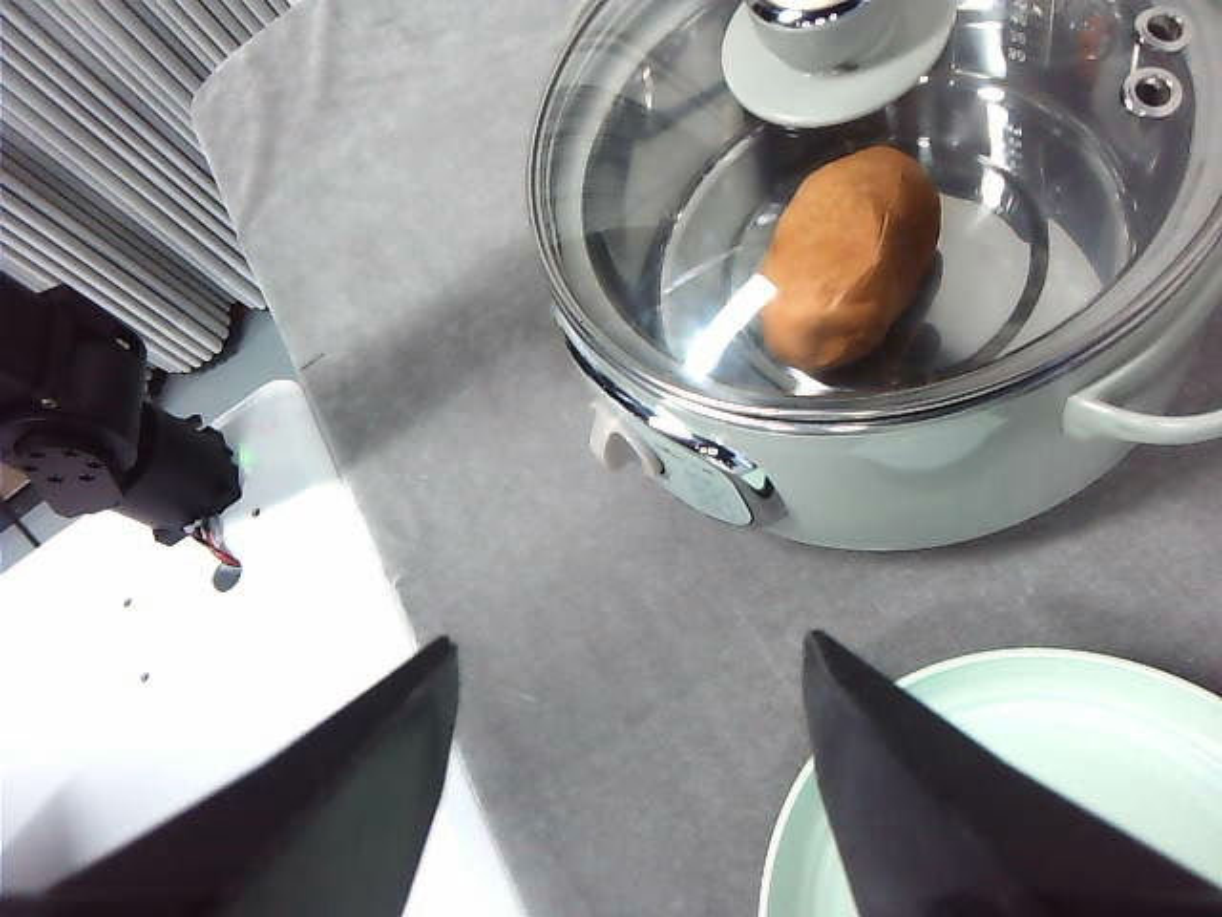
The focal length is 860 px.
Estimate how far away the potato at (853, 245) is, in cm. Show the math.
Physical size ≈ 8.9 cm
Opposite edges: (794, 365), (900, 151)
Size in pixels = √((900 - 794)² + (365 - 151)²) = 239 px
Distance from the camera = focal length · physical size / size in pixels = 860 · 8.9 / 239 = 32.0 cm
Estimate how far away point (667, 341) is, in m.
0.385
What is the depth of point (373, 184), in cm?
57.3
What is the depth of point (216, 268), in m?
1.576
